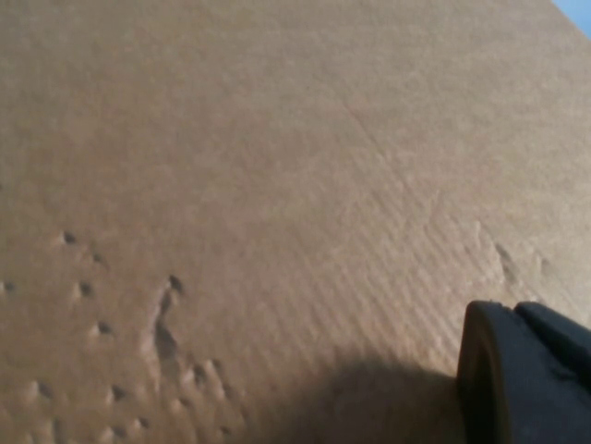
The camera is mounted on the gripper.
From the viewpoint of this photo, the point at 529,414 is 7.8 centimetres away.
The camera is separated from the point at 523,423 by 7.6 centimetres.
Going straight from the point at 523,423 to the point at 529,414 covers 0.3 centimetres.
